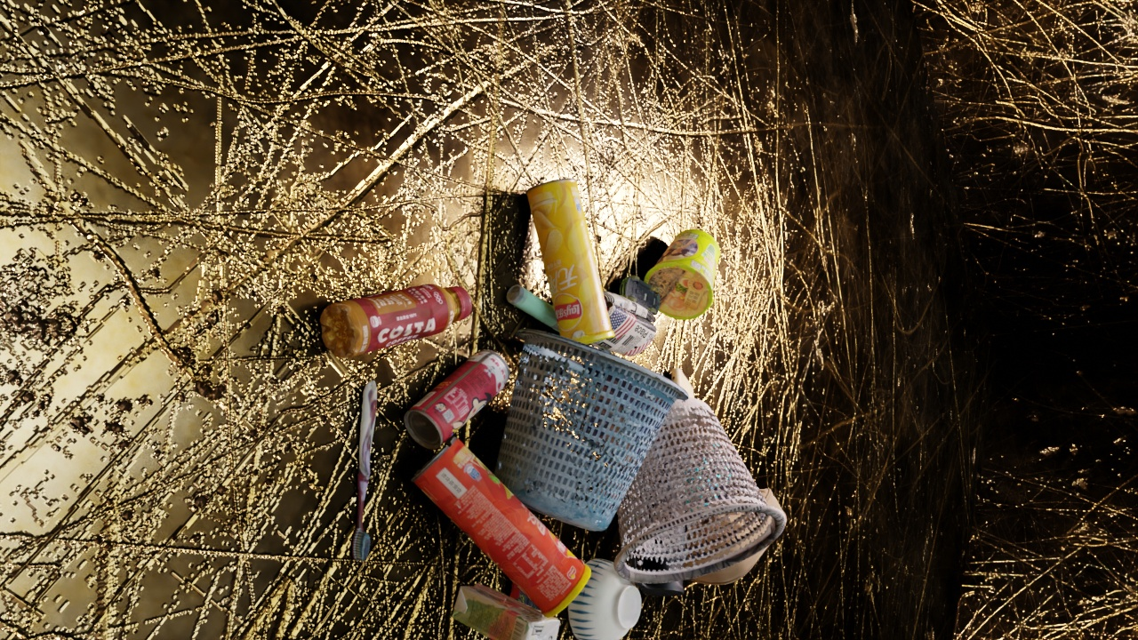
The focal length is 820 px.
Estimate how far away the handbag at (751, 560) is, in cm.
134.4
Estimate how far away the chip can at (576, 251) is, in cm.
106.2
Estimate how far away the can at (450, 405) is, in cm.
93.5
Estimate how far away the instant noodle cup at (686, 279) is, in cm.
130.5
